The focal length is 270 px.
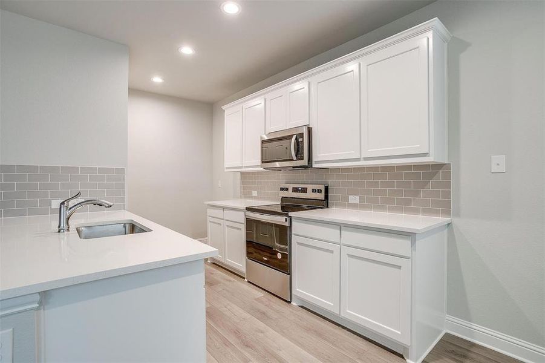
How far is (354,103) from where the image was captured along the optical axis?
2.38 metres

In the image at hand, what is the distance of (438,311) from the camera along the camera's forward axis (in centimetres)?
203

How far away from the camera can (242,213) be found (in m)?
3.28

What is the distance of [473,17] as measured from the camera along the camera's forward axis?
79.3 inches

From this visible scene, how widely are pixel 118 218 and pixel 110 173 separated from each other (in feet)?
2.89

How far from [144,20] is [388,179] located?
263cm

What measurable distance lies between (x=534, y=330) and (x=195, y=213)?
14.4 feet

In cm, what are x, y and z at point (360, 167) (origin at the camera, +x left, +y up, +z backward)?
(-87, 14, -271)

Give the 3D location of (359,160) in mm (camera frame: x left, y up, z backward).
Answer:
(-756, 186, -2365)

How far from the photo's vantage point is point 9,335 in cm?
83

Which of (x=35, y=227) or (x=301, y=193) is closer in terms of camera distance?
(x=35, y=227)

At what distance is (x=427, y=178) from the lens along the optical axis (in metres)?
2.24

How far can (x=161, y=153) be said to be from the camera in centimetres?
450

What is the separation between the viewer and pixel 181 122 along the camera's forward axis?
186 inches

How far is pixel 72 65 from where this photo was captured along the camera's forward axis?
2615 millimetres

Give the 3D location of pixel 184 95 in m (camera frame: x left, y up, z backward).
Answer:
(1.50, 1.45, -4.62)

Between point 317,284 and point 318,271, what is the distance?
0.36 ft

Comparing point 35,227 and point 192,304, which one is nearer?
point 192,304

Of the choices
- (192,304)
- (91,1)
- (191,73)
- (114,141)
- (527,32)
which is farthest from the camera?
(191,73)

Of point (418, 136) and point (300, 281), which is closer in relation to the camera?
point (418, 136)

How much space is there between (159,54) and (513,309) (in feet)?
13.0

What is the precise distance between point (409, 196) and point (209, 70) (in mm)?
2839

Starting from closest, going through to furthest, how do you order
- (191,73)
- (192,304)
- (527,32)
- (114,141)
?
(192,304) → (527,32) → (114,141) → (191,73)
